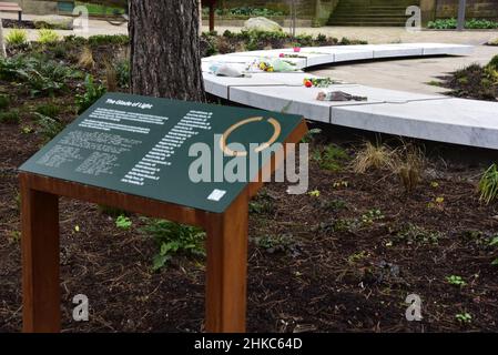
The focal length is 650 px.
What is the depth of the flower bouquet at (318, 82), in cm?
749.6
